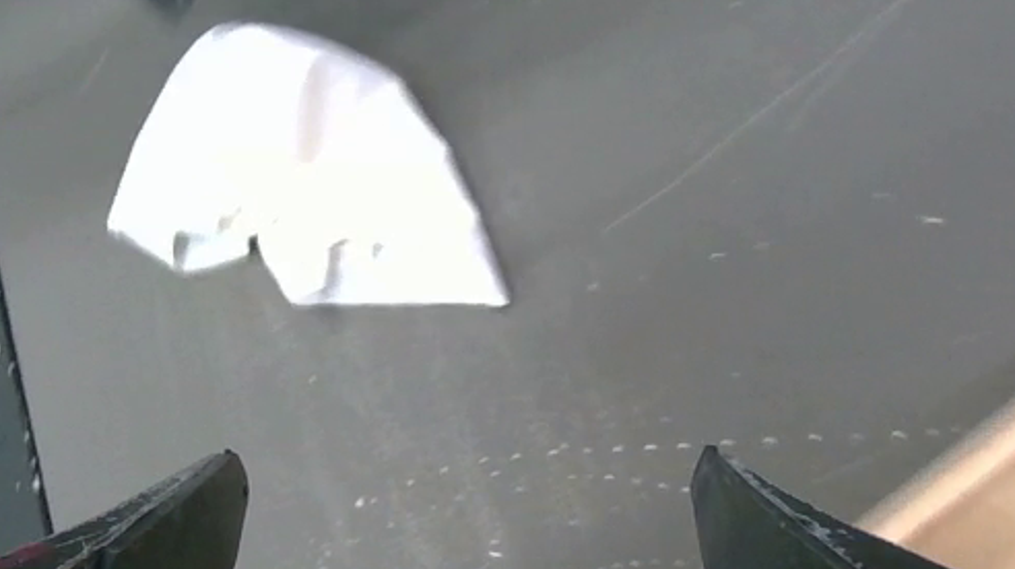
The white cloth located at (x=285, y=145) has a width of 107 mm.
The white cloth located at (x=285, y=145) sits 331 mm from the camera.
